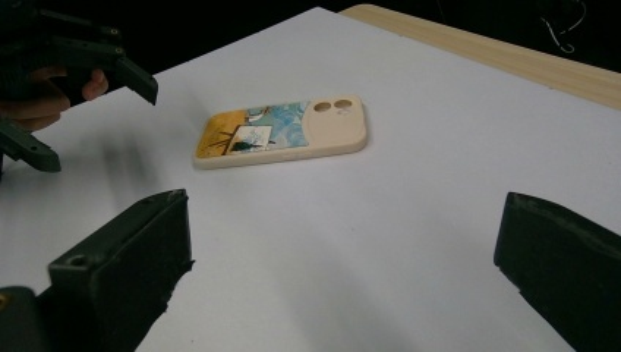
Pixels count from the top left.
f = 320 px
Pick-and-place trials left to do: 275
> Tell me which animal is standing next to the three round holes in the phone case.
There are two holes and no animal.
> distance camera the surface at [372, 207]
Roughly is fine. Write numbers in words.
twenty-four centimetres
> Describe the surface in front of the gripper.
It is a plain, smooth white tabletop.
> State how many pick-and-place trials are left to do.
There are 275 pick-and-place trials left to do.
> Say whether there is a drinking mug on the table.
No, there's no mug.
> Along the viewing direction, how far away is the case @ [283, 132]? Roughly is fine. Write numbers in words.
thirty-one centimetres
